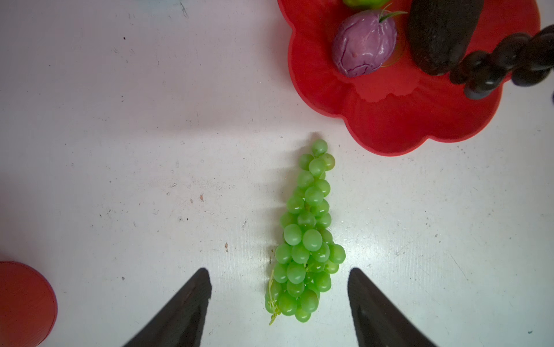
Operator: How far in front of the tool tip does the black avocado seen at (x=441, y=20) sit along the gripper's pointing direction, ignoring sideways offset?
A) 16.3 centimetres
B) 8.2 centimetres
Robot: A
Operator: How far are the gripper fingertips from the wrinkled purple round fruit?
A) 9.9 centimetres
B) 19.8 centimetres
C) 79.7 centimetres
D) 39.7 centimetres
Robot: B
Operator: gripper to the black avocado: go left or go right?
A) left
B) right
Robot: B
